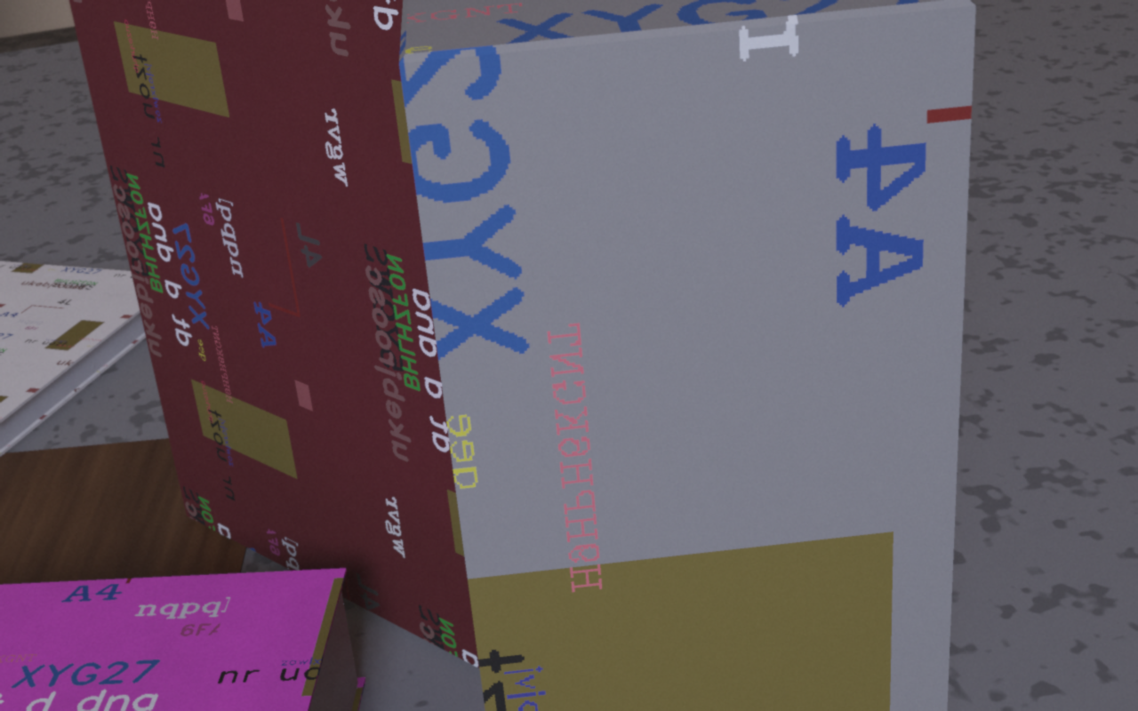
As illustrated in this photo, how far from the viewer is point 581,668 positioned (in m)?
0.224

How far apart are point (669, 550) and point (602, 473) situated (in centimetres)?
1.6

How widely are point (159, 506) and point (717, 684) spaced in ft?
0.930

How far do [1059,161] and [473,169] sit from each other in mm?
524

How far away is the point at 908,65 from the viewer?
0.613 feet

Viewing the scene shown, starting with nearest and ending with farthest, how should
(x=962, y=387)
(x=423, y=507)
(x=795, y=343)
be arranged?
1. (x=795, y=343)
2. (x=423, y=507)
3. (x=962, y=387)

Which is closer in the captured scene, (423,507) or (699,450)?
(699,450)

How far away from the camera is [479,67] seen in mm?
183

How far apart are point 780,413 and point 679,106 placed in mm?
45

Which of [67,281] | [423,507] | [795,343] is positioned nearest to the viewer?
[795,343]

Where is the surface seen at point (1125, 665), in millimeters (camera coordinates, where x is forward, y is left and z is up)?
(374, -133, -74)

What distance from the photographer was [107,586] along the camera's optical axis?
376 millimetres

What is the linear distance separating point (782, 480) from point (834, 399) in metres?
0.014

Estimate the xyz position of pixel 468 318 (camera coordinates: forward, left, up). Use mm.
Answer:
(198, 13, 5)

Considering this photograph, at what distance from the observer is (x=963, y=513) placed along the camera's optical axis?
0.435m

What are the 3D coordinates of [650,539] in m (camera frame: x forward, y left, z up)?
(0.215, -0.011, -0.025)

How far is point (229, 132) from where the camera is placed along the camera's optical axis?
0.368 m

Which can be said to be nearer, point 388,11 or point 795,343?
point 795,343

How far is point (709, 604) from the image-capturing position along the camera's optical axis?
0.725 ft

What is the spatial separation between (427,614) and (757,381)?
0.687ft

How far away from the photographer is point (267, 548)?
438 mm

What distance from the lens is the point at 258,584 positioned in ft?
1.218
